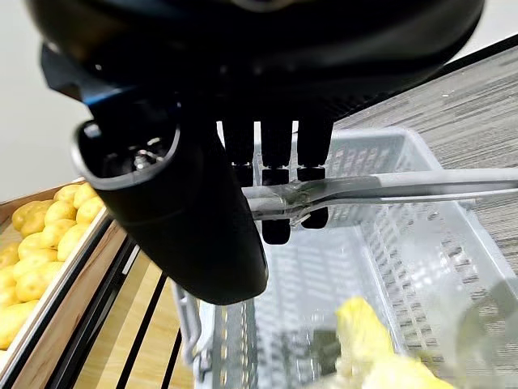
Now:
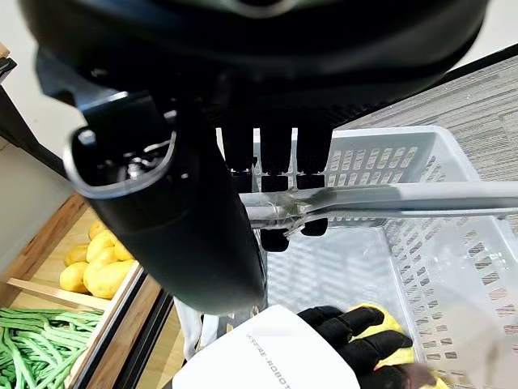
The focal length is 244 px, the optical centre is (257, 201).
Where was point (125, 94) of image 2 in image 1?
moved
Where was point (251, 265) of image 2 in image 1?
on the gripper
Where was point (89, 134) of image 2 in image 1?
on the gripper
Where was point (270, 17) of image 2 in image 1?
on the gripper
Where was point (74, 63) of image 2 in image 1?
on the gripper
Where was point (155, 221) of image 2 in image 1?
on the gripper
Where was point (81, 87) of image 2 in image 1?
on the gripper
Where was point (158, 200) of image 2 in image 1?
on the gripper
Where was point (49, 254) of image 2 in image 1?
out of view
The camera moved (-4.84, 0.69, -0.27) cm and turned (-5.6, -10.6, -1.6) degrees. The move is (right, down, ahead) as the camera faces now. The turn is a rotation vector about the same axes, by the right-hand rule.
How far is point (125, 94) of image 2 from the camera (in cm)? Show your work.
Same point in image 1: it moved, so can't triangulate
Depth ≈ 5.1 cm
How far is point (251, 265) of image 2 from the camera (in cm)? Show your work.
Same point in image 1: it moves with the camera, so can't triangulate
Depth ≈ 7.2 cm
